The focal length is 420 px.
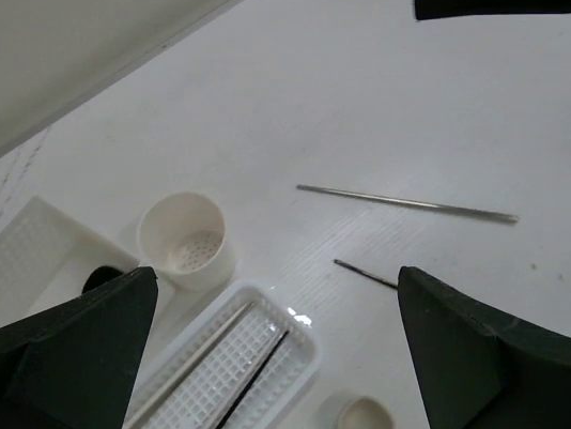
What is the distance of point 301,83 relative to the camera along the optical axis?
0.515 meters

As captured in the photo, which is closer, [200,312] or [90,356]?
[90,356]

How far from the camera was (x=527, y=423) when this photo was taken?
0.065 meters

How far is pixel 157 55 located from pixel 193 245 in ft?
0.882

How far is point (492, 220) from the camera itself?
437 millimetres

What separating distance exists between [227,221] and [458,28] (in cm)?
39.2

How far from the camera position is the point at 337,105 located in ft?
1.644

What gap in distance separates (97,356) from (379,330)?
331 millimetres

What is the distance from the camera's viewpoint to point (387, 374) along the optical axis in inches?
14.92

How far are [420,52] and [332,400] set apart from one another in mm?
424

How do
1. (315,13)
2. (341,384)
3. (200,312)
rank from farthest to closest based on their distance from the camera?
(315,13)
(200,312)
(341,384)

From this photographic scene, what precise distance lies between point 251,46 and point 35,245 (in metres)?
0.346

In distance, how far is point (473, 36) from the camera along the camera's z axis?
53.8 cm

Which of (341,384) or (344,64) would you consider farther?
(344,64)

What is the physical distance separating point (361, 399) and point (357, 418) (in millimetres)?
17

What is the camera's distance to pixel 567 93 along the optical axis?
1.637 ft

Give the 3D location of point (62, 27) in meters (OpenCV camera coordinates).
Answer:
(-0.244, -0.205, 0.464)

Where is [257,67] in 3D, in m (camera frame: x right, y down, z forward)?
(-0.035, -0.182, 0.528)

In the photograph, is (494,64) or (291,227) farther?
(494,64)

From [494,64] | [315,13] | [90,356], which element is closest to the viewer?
[90,356]

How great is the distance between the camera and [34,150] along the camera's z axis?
0.489 m

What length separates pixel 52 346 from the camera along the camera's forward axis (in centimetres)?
8.6

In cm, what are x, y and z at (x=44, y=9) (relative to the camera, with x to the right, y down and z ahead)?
(-24.8, -21.1, 43.7)
